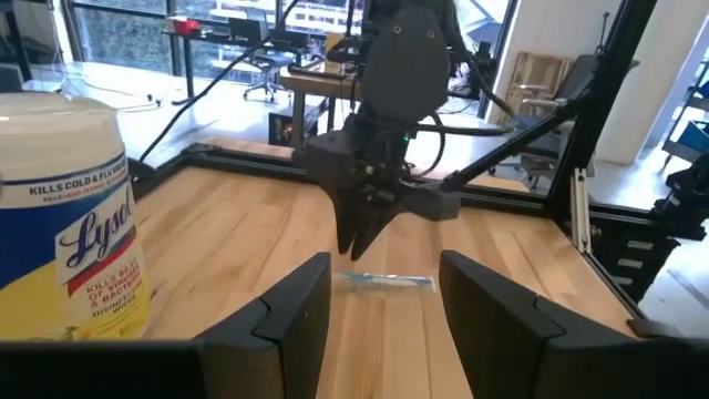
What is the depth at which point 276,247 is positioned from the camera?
1.642 ft

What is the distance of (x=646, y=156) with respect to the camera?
382.2 cm

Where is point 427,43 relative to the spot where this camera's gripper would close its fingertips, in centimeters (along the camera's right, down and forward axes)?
(3.8, -12.9, 13.7)

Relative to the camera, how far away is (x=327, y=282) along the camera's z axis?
0.093 metres

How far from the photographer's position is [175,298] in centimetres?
39.2

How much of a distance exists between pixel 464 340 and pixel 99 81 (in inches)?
211.19

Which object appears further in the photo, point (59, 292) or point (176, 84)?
point (176, 84)

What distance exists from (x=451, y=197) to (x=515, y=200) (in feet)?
1.489

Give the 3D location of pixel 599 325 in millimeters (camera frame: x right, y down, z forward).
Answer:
(43, 22, 63)

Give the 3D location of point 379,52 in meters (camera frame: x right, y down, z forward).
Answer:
(0.016, -0.105, 0.249)

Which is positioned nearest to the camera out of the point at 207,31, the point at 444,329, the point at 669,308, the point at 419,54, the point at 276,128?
the point at 419,54

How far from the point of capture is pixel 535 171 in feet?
7.601

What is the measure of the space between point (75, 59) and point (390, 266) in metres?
5.671

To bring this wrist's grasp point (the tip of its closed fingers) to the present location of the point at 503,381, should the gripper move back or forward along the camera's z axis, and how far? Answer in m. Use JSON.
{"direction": "back", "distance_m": 0.038}

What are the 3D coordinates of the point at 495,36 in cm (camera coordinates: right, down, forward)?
(149.7, -179.7, 383.5)

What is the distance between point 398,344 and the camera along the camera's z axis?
1.223 feet

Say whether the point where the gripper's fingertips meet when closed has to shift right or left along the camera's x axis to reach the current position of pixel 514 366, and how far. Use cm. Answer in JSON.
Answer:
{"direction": "right", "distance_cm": 2.0}

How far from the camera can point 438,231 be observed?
1.958 feet

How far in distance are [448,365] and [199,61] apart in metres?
4.715

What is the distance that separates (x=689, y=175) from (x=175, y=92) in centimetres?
480.5

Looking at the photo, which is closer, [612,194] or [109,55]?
[612,194]

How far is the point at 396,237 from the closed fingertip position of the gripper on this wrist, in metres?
0.458

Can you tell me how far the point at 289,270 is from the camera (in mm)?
459

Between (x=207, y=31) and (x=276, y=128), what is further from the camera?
(x=207, y=31)

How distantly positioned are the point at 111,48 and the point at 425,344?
18.075 feet

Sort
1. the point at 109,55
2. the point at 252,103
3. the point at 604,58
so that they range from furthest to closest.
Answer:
the point at 109,55 → the point at 252,103 → the point at 604,58

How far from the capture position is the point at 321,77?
1941 millimetres
